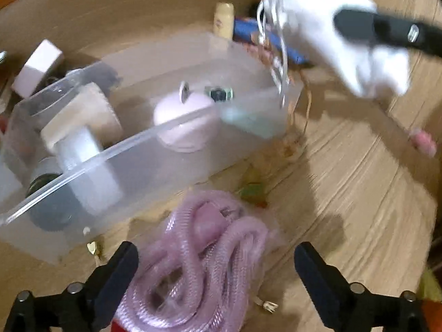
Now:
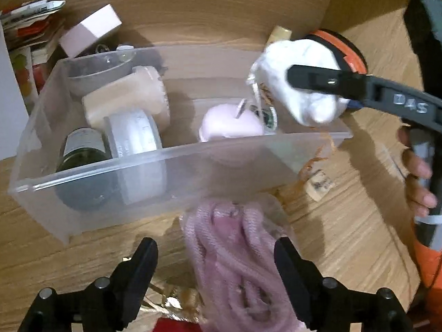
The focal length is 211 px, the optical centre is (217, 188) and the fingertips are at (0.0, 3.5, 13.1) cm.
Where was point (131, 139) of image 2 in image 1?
[77, 154]
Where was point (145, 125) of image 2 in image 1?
[86, 138]
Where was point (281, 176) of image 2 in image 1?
[249, 147]
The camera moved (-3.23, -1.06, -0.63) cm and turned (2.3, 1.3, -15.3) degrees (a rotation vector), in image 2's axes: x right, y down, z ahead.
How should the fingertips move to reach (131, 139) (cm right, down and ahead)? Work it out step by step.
In image 1: (77, 154)
Lens distortion: too large to triangulate
Depth ≈ 12.5 cm
Right of the camera ≈ -5.5 cm
Down from the camera ≈ -3.1 cm
Offset = (right, down, depth) - fingertips = (-5.5, -3.1, 12.5) - (0.0, 3.5, 13.1) = (-5.5, -6.6, -0.6) cm
Is that point where the fingertips would close? no
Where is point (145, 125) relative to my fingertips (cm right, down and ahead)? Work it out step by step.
In image 1: (86, 138)
Lens distortion: too large to triangulate
Depth ≈ 13.3 cm
Right of the camera ≈ -4.9 cm
Down from the camera ≈ -4.3 cm
Offset = (right, down, depth) - fingertips = (-4.9, -4.3, 13.3) - (0.0, 3.5, 13.1) = (-4.9, -7.8, 0.2) cm
Is that point where the fingertips would close? no
